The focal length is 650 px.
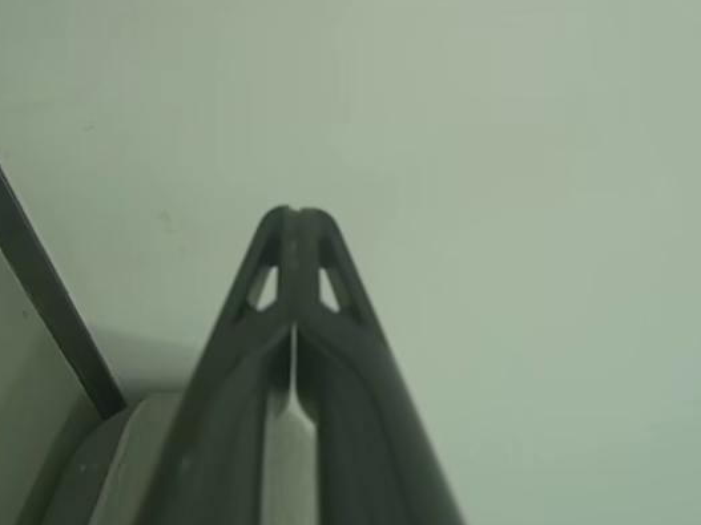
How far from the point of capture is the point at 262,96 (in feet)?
1.955

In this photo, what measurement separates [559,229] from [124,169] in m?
0.457

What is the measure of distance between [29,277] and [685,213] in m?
0.732

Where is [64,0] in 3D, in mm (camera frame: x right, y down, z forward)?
(-257, -237, 540)

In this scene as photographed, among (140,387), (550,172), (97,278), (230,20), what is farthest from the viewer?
(140,387)

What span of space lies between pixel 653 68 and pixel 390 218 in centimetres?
27.8

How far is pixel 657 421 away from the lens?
85.6 centimetres

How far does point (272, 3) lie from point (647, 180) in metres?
0.393

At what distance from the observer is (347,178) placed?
2.146ft

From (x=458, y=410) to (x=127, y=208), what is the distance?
49.4cm

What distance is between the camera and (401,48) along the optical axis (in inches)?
22.10

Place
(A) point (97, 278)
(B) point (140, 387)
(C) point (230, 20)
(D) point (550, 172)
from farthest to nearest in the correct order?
(B) point (140, 387) → (A) point (97, 278) → (D) point (550, 172) → (C) point (230, 20)

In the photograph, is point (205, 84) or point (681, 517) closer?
point (205, 84)

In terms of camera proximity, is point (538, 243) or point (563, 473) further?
point (563, 473)

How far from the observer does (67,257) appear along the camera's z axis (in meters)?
0.743

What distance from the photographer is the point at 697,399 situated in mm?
824

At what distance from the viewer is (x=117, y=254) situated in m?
0.736

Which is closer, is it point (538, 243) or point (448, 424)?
point (538, 243)

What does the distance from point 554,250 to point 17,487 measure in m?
0.675

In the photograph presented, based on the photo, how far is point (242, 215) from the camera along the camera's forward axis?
68.9cm

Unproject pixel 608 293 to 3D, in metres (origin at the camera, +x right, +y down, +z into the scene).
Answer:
(0.281, 0.032, 0.733)

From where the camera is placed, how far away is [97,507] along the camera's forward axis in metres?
0.718

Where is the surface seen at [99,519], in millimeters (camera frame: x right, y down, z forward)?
(-275, 282, 702)
